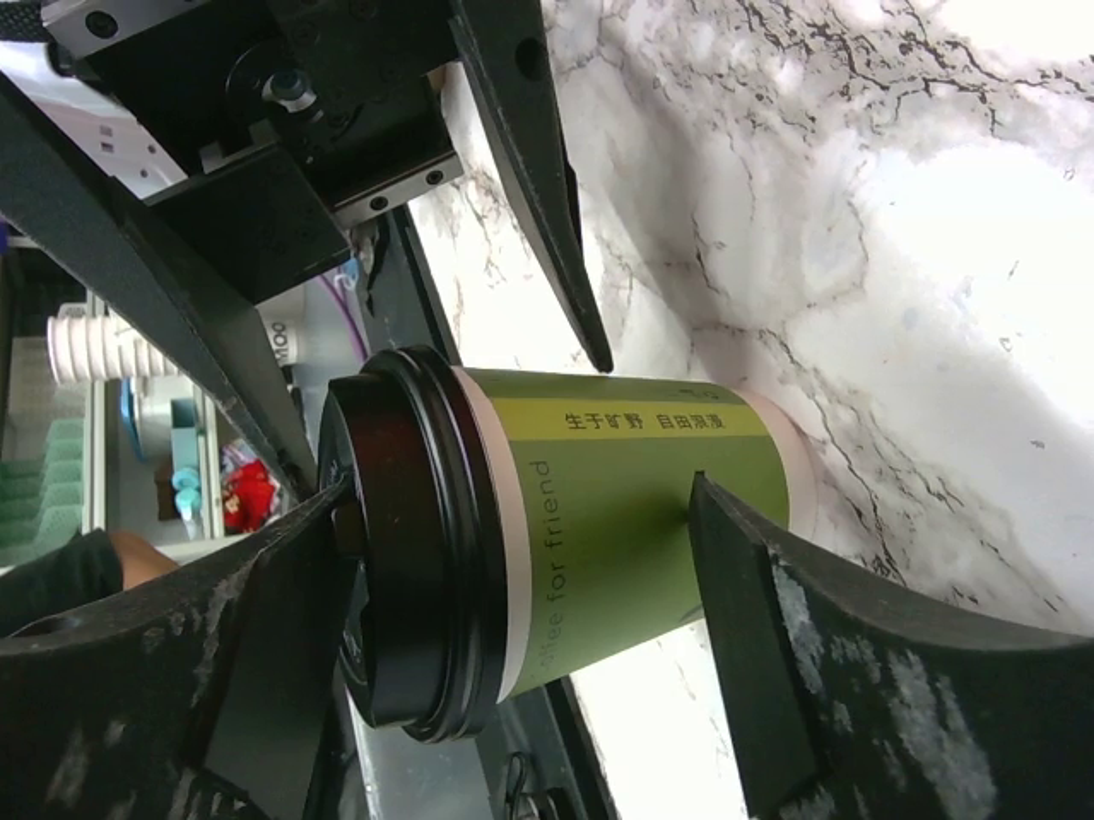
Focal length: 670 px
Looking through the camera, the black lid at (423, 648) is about 0.12 m away.
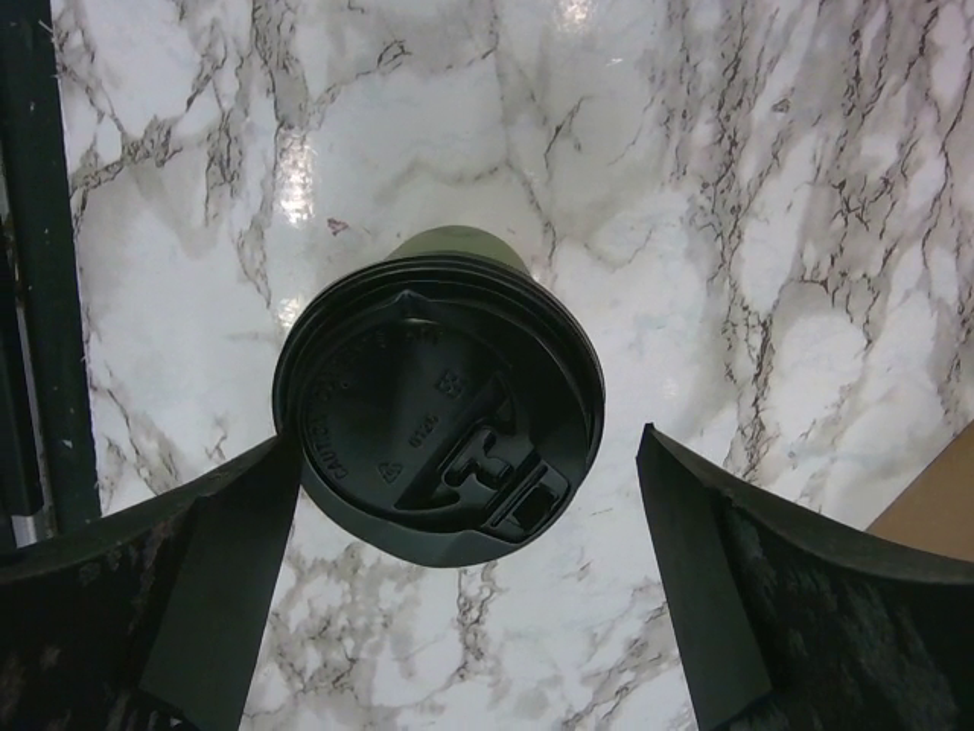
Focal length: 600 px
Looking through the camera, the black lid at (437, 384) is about 0.15 m away.
